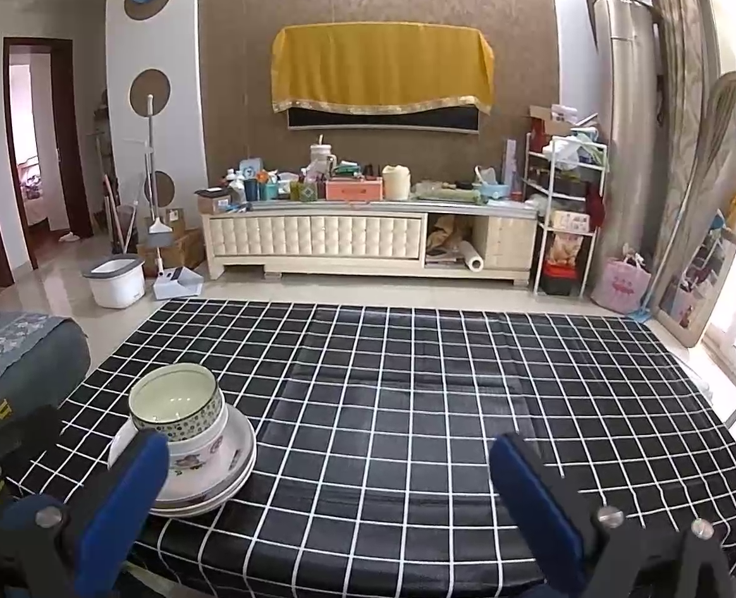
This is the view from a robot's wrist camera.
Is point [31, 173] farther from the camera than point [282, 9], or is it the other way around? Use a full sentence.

Of the two, point [31, 173] and point [282, 9], the farther is point [31, 173].

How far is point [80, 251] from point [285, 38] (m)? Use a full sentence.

The distance from point [80, 251] to point [285, 38] is 2.33 m.

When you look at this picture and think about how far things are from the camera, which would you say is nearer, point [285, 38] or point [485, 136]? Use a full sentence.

Between point [285, 38] and point [485, 136], the one more in the foreground is point [285, 38].

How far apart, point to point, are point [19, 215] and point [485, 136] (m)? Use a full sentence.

The vector from point [19, 215] to point [485, 136] has a length of 3.29 m.

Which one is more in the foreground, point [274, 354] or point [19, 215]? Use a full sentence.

In this photo, of point [274, 354] and point [19, 215], the one closer to the camera is point [274, 354].

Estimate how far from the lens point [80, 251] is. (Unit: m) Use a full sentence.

In camera coordinates, point [80, 251] has a depth of 2.52 m.

